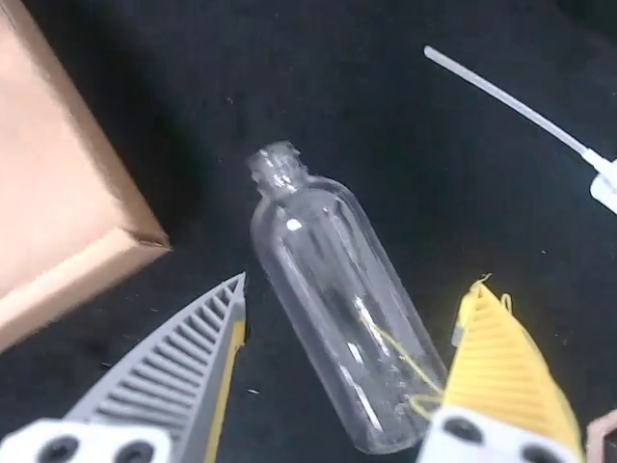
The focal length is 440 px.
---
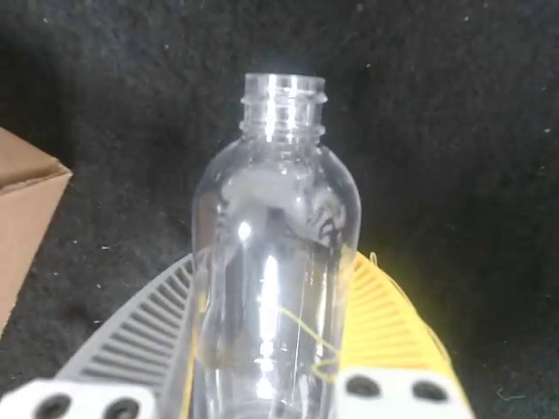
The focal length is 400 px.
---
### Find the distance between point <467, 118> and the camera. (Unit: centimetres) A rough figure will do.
11

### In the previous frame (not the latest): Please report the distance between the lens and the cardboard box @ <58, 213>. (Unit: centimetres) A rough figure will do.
19

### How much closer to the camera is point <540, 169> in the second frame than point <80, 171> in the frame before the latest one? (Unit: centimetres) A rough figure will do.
8

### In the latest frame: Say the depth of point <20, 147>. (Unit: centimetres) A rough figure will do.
12

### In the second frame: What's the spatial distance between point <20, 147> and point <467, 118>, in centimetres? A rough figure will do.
13

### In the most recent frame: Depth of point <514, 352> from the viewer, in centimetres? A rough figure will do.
13

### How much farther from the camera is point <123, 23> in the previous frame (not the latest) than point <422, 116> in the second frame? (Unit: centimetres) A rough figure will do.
8

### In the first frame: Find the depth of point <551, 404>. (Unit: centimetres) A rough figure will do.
8

